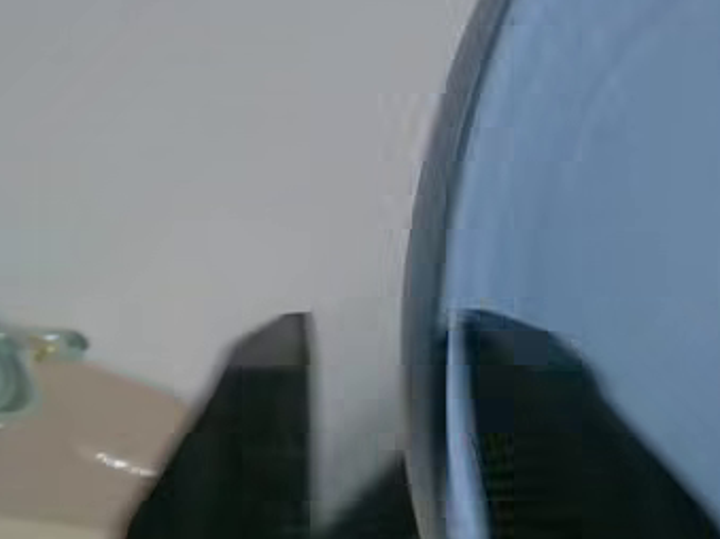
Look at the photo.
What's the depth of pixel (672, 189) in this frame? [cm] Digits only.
14.8

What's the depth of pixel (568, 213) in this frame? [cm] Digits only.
13.4

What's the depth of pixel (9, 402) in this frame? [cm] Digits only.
53.5

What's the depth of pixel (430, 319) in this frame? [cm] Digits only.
9.8

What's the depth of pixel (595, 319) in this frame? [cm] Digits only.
14.1

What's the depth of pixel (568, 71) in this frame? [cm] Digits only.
12.6

